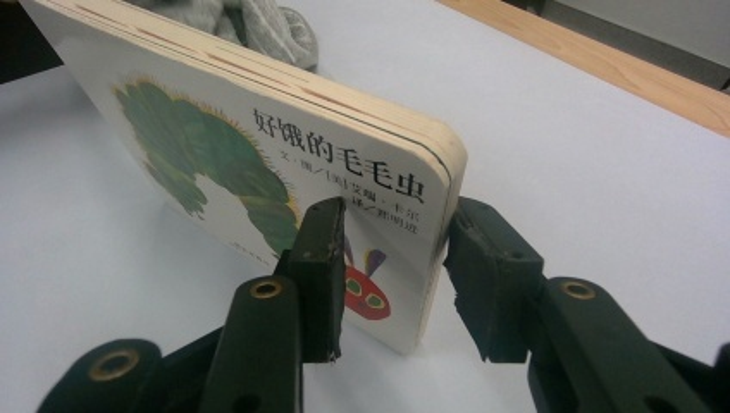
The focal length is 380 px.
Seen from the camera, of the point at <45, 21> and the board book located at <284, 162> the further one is the point at <45, 21>.
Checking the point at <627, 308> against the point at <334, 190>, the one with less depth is the point at <334, 190>.
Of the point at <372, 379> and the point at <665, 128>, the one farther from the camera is the point at <665, 128>.
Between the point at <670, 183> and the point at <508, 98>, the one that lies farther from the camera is the point at <508, 98>.
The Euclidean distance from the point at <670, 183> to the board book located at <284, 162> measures 25.2 centimeters.
